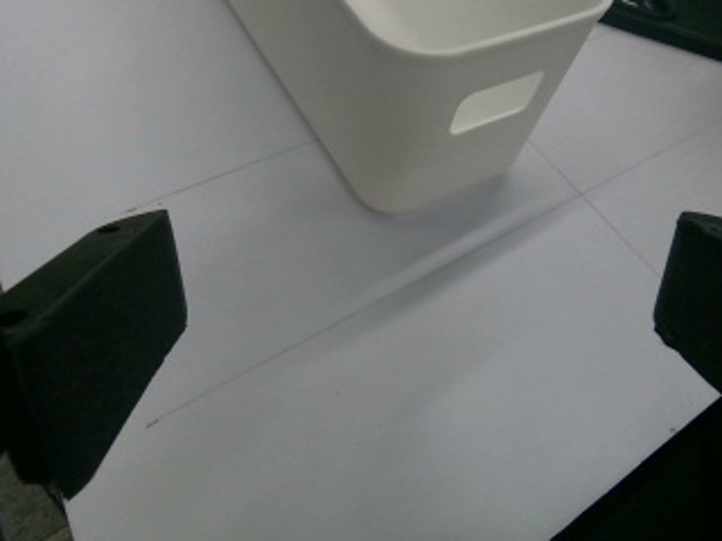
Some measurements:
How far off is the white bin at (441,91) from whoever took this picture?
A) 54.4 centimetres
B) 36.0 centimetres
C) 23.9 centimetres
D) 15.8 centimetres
D

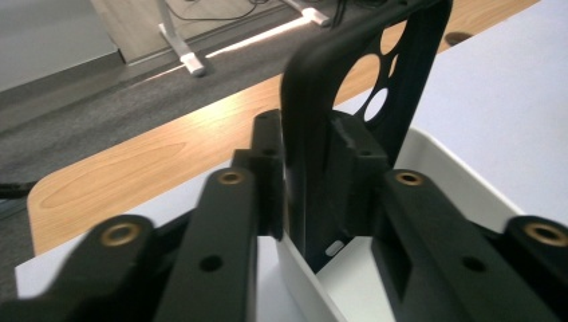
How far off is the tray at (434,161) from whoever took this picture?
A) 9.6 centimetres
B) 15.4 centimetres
B

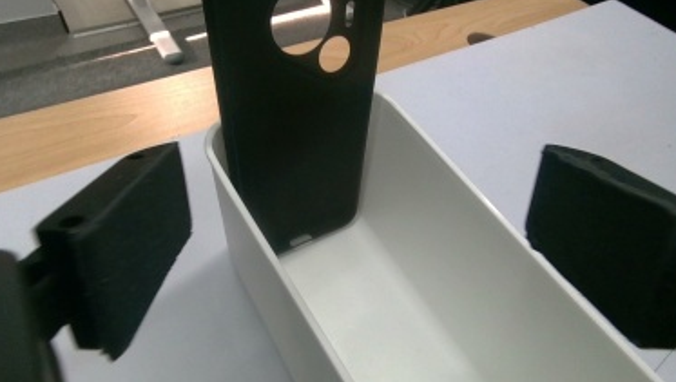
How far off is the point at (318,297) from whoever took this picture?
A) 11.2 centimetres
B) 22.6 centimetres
B

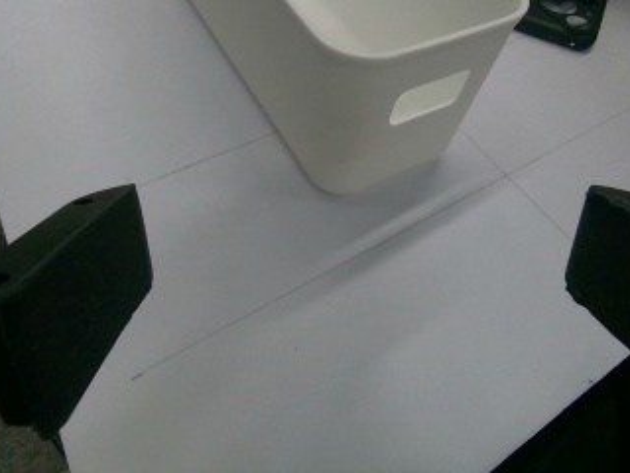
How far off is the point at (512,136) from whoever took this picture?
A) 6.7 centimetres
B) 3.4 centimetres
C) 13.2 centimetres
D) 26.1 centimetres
D

